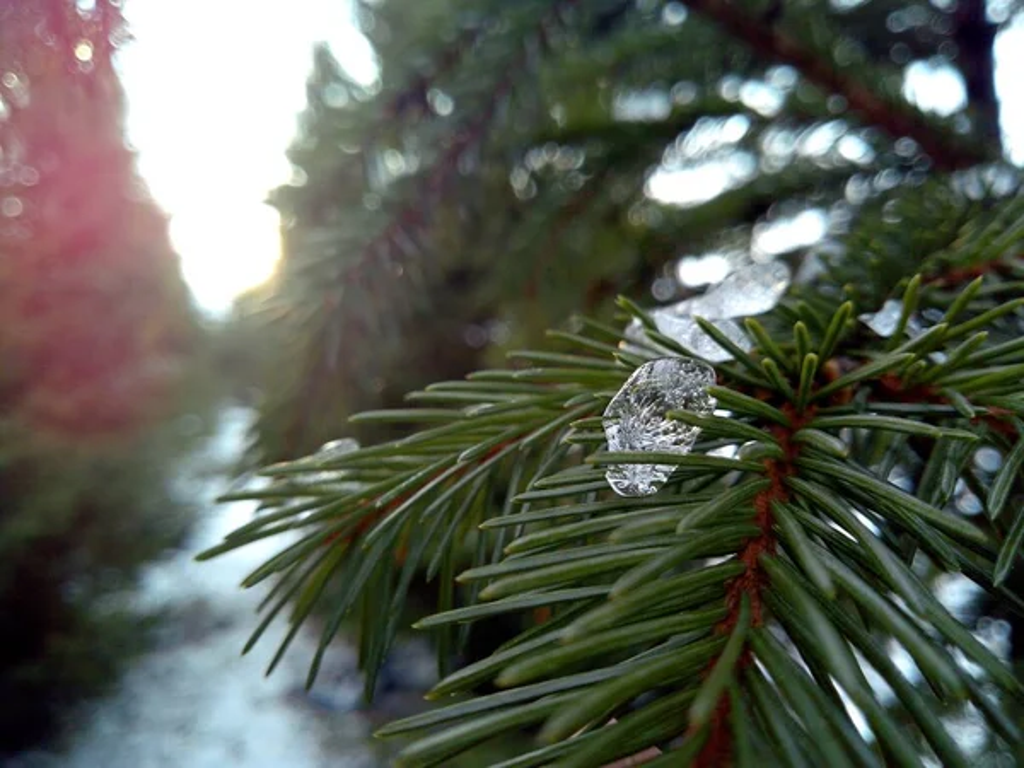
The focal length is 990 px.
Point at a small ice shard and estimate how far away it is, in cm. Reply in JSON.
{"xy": [717, 311], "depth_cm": 9.7}
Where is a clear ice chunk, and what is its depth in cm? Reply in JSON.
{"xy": [652, 418], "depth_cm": 7.1}
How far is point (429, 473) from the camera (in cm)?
8.0
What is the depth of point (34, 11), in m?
0.087
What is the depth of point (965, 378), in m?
0.072
